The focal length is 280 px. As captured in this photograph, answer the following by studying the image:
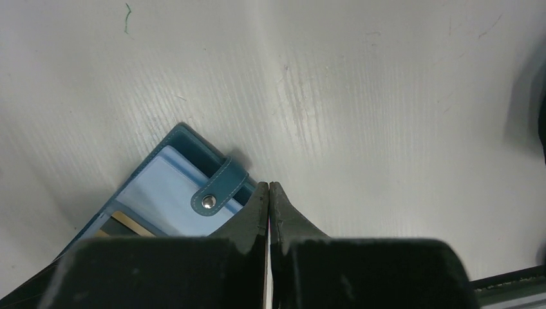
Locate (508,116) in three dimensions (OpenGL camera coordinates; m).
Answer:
(0.188, 0.031, -0.218)

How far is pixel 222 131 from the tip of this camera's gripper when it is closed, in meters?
0.076

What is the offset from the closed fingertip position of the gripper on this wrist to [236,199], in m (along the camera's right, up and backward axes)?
(-0.025, -0.016, -0.061)

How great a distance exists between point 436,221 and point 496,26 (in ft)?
0.530

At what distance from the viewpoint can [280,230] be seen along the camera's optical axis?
0.083 metres

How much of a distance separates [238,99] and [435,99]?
0.486 ft

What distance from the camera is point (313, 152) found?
0.716 feet

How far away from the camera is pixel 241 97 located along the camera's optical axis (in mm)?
199

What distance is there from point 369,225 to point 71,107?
25.4cm

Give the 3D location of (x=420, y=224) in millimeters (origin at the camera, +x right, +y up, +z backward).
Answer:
(135, -63, -252)

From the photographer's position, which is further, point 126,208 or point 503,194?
point 503,194

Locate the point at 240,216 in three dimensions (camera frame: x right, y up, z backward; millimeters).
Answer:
(-11, -21, -96)

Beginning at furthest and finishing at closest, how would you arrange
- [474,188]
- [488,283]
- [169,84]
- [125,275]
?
[488,283], [474,188], [169,84], [125,275]

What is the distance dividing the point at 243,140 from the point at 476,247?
0.248 metres

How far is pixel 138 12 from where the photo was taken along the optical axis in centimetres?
17.5

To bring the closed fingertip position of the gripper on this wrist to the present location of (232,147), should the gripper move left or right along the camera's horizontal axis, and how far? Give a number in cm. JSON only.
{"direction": "left", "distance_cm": 2.8}

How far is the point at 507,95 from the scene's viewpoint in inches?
8.35

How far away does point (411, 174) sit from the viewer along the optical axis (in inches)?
9.12

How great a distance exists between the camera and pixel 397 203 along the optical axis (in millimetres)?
242

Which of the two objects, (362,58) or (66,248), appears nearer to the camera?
(362,58)

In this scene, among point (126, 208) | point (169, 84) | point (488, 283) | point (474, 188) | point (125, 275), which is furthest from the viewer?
point (488, 283)

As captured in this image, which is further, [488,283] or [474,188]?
[488,283]

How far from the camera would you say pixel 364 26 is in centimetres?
18.7

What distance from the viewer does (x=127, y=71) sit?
0.614 feet

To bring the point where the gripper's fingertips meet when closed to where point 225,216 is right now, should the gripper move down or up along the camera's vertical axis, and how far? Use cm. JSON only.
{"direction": "down", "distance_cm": 3.2}

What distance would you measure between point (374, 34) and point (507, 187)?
186 millimetres

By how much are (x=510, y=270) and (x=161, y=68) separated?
377mm
